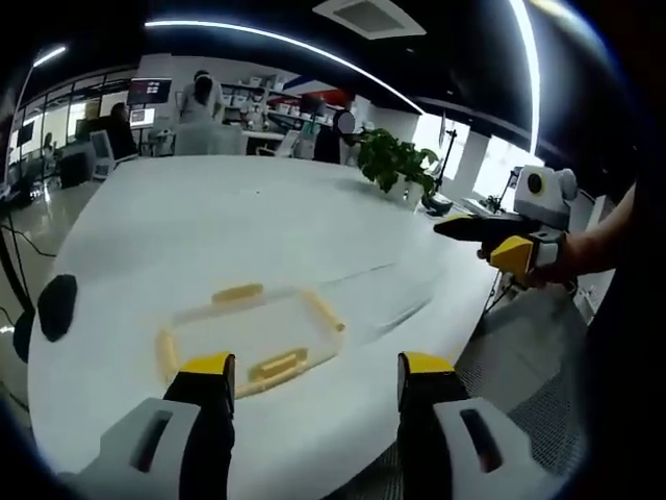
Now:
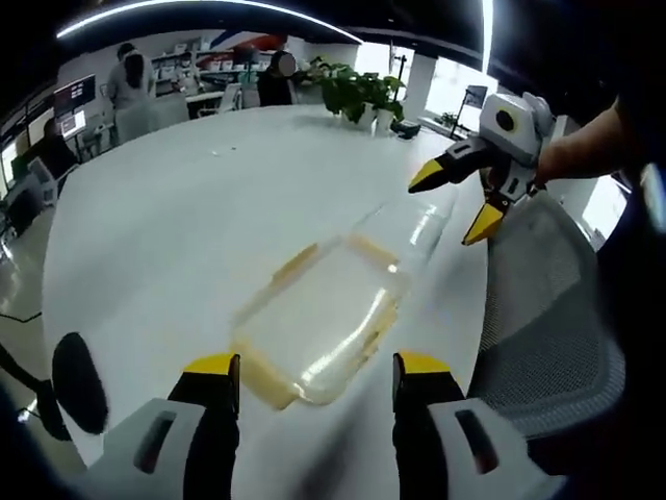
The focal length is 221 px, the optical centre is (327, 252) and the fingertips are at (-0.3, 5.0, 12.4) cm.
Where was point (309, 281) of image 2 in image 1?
[246, 315]
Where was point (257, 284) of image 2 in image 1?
[207, 302]
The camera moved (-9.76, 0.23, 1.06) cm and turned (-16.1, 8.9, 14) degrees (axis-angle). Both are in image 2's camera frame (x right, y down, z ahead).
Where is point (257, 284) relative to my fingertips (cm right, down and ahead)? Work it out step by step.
Same point in image 1: (207, 302)
Lens distortion: too large to triangulate
Depth by eye ~ 20.9 cm
Right of the camera ~ -6.8 cm
Down from the camera ~ 3.2 cm
From the fingertips = (right, down, depth) - fingertips = (-6.8, 3.2, 20.9) - (-0.3, 5.0, 12.4) = (-6.5, -1.8, 8.5) cm
Between the fingers? no
